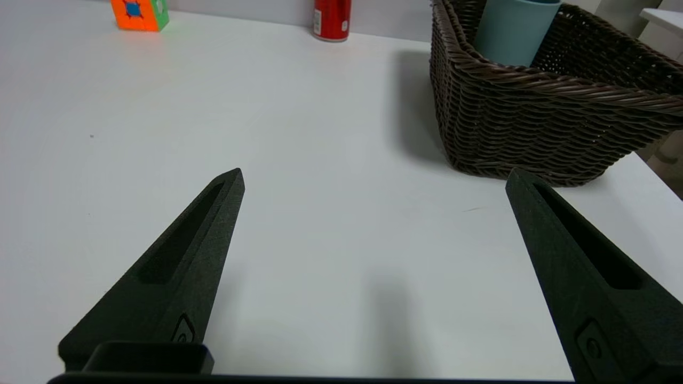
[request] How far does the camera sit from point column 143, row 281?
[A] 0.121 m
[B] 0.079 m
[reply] B
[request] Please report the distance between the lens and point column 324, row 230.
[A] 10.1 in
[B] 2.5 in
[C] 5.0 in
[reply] A
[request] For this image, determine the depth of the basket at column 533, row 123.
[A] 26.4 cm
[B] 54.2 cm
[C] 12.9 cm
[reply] A
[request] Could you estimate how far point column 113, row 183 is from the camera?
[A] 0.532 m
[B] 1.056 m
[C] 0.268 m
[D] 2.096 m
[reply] C
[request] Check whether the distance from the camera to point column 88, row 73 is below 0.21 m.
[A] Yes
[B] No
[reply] B
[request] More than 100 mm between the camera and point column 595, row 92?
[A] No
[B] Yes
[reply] B
